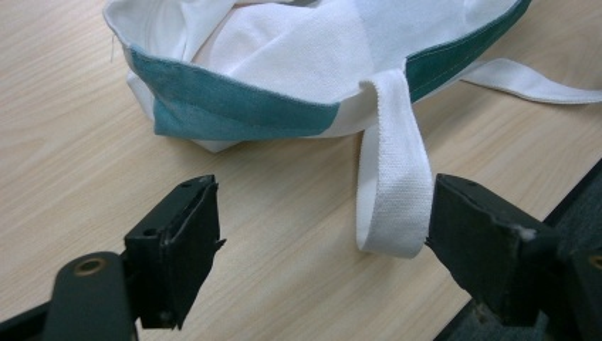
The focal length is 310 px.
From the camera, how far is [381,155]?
12.1 cm

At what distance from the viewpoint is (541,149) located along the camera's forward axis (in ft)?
0.654

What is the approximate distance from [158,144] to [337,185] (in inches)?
4.74

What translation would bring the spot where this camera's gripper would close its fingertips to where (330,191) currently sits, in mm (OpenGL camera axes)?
(8, -5, -75)

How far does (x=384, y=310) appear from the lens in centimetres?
15.9

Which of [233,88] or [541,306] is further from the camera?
[233,88]

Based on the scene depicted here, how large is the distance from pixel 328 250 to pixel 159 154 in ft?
0.407

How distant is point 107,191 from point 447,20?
23.4 centimetres

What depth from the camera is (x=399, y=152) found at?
4.79 inches

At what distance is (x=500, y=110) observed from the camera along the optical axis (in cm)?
21.4

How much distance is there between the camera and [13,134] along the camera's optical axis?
207 mm

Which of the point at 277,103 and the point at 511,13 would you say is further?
the point at 511,13

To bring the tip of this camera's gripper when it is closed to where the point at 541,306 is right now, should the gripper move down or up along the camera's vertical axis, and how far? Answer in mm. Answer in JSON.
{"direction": "down", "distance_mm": 22}

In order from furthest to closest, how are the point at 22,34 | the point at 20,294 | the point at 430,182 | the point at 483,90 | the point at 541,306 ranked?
1. the point at 22,34
2. the point at 483,90
3. the point at 20,294
4. the point at 430,182
5. the point at 541,306

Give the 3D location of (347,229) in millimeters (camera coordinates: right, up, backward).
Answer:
(26, -34, -178)

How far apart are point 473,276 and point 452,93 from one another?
0.576 feet

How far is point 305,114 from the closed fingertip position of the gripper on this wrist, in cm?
4.2

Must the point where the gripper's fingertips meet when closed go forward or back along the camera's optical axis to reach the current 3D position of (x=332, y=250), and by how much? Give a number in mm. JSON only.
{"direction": "forward", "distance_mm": 59}

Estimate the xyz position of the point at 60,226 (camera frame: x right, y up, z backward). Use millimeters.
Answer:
(-141, -33, -179)

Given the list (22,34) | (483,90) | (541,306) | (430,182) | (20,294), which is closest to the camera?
(541,306)

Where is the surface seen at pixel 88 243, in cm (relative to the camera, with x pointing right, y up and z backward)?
(-12.1, -4.2, -17.5)

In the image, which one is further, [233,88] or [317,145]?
[317,145]

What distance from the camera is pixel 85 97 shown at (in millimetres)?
221

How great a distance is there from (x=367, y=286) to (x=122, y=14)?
184 millimetres

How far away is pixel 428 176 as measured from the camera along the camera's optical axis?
4.78 inches

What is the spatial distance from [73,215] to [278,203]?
123mm

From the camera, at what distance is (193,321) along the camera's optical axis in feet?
0.514
